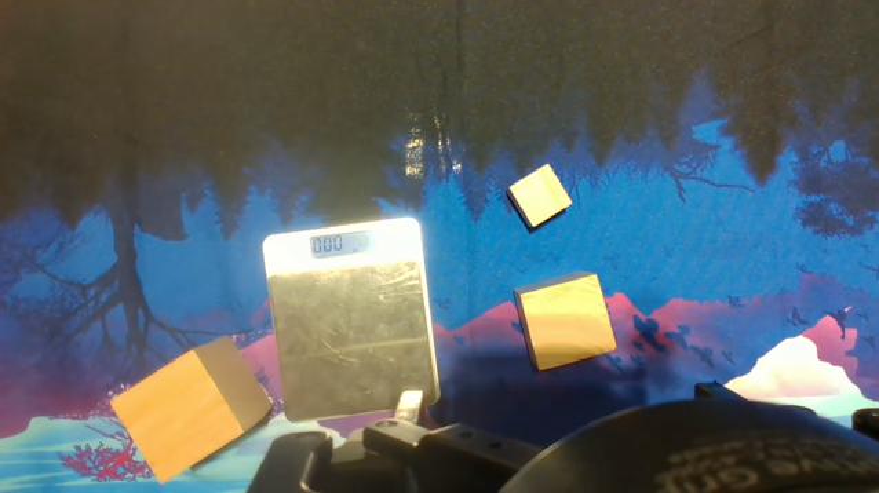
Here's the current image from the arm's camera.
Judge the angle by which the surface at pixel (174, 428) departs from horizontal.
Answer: About 1°
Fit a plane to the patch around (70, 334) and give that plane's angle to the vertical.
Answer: About 90°
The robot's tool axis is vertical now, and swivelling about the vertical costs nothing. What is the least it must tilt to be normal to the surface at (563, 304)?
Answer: About 3°
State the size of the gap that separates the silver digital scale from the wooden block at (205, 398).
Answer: About 9 mm
